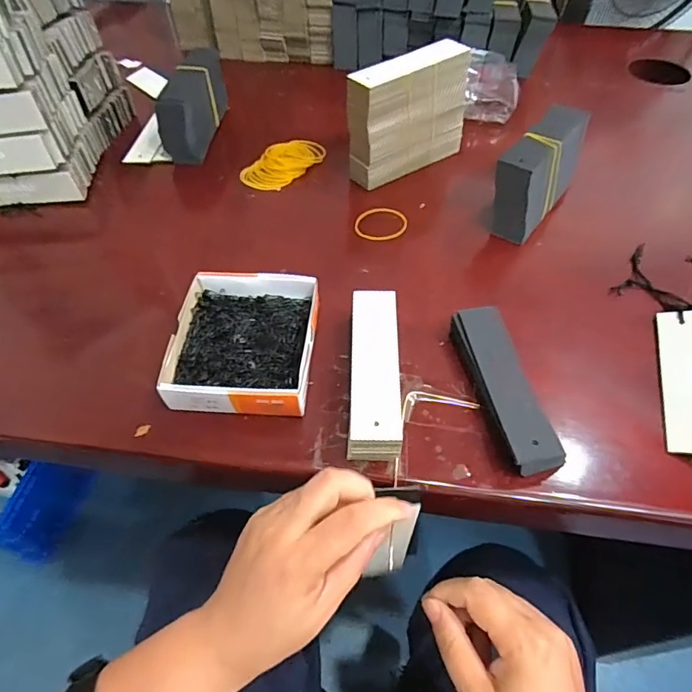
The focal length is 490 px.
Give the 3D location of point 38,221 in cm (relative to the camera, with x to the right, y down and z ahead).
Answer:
(-30.7, -12.5, 48.5)

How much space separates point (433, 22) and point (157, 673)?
715 millimetres

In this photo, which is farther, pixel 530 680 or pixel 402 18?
pixel 402 18

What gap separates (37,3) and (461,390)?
527 mm

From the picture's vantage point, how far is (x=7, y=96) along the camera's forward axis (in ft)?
1.34

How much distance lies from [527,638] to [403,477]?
0.11m

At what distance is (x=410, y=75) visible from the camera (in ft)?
1.45

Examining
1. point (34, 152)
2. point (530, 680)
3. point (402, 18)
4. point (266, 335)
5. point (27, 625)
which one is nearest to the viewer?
point (530, 680)

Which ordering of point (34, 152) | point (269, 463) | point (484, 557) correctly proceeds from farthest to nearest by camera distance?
1. point (484, 557)
2. point (34, 152)
3. point (269, 463)

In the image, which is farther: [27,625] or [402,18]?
[27,625]

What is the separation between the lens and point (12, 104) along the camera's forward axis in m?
0.41

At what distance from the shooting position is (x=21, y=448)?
0.95 metres

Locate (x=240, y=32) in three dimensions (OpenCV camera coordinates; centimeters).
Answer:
(-14.3, -42.5, 66.0)

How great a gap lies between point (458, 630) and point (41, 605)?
98.0 cm

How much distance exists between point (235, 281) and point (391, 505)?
0.709 ft

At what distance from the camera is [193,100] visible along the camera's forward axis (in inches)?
20.02

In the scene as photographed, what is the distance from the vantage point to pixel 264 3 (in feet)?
2.06

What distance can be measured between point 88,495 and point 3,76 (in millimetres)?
806

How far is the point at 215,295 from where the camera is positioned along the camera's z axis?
0.40 meters

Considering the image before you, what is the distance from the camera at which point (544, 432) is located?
311mm

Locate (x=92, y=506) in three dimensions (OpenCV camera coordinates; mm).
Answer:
(-508, 321, 971)

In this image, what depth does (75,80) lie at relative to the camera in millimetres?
493

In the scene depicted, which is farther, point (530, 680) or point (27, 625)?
point (27, 625)
